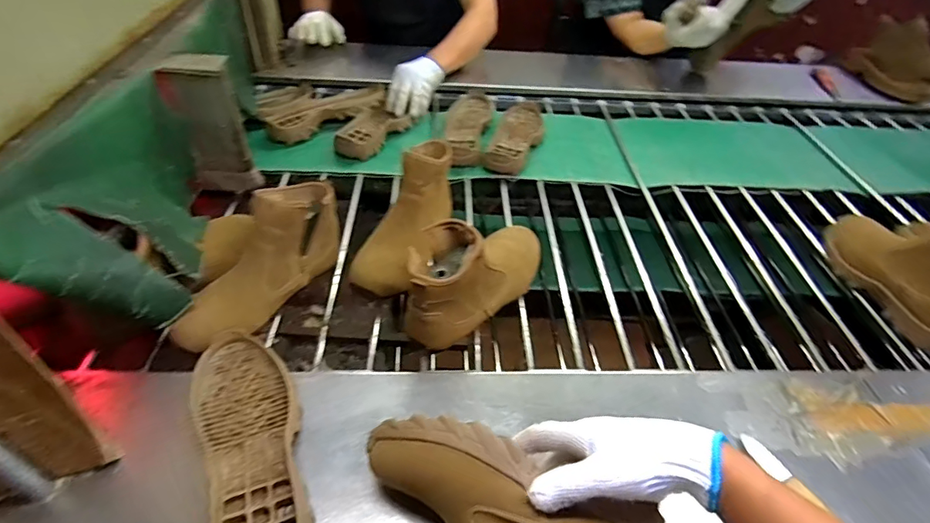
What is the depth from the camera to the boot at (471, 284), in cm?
64.9
